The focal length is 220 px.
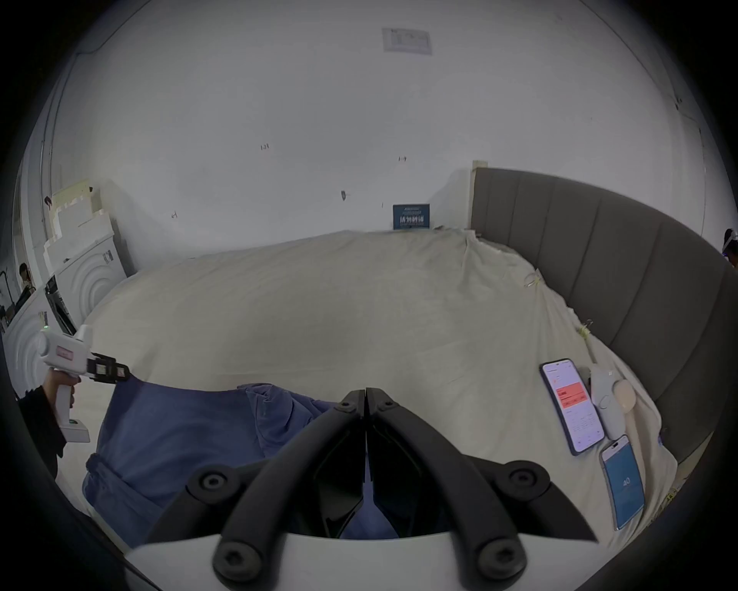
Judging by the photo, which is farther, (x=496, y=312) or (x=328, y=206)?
(x=328, y=206)

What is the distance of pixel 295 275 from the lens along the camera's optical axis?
23.88 inches

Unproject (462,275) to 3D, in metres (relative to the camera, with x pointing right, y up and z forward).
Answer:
(0.242, 0.054, 0.533)

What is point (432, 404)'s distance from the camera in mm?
267

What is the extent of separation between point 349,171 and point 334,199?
0.146 metres

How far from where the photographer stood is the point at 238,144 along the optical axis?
0.729 meters

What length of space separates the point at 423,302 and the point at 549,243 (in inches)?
15.17

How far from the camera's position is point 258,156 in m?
0.777

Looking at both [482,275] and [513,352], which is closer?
[513,352]

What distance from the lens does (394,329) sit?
39.5cm

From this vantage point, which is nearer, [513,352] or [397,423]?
[397,423]

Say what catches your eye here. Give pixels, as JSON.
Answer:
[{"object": "grey padded headboard", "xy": [598, 279]}, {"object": "shirt", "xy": [178, 431]}]

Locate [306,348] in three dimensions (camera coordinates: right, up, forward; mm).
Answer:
(-112, -92, 368)

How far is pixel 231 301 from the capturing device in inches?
20.03

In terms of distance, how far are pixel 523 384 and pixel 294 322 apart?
43.0 centimetres

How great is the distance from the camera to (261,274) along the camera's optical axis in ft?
2.090

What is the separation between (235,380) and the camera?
0.306 meters
